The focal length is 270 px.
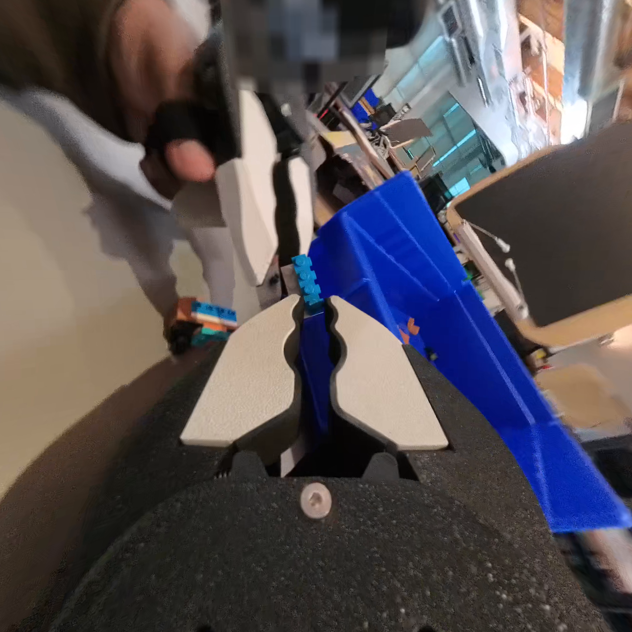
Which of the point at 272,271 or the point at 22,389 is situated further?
the point at 272,271

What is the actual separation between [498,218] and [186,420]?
1.992 feet

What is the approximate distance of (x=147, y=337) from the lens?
6.27 inches

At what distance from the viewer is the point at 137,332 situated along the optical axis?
156 mm

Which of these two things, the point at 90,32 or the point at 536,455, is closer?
the point at 90,32

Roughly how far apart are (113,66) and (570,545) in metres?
1.996

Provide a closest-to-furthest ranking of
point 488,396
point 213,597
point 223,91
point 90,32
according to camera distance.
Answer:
point 213,597 → point 223,91 → point 90,32 → point 488,396

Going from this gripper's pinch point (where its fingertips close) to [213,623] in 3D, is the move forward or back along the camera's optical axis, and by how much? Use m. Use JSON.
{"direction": "back", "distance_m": 0.107}

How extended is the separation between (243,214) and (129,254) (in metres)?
0.107

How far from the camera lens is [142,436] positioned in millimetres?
64

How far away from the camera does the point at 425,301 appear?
0.396 m

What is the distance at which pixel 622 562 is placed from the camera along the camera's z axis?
3.651 feet

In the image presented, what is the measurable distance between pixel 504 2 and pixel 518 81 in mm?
1428

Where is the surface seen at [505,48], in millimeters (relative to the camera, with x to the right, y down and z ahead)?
(3228, -4549, 4510)

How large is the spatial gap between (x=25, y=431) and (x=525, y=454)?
298 mm

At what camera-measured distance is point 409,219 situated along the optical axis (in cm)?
22.9

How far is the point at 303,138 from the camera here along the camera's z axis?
0.174 m

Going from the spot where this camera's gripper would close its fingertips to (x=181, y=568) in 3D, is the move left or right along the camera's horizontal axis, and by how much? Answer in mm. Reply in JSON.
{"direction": "left", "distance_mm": 21}

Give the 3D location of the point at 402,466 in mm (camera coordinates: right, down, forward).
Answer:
(20, 35, 62)

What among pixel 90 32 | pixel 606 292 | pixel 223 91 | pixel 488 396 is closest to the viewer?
pixel 223 91

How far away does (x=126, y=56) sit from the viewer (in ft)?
0.447

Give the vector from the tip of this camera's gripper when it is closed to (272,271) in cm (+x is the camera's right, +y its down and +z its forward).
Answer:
(-4.5, -3.9, 13.5)

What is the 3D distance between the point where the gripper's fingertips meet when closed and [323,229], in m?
0.088

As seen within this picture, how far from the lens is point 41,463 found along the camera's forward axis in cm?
10.7

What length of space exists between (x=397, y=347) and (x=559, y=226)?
1.799 feet

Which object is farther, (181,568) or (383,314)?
(383,314)

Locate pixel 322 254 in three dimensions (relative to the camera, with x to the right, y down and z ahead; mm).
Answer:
(5, -50, 214)
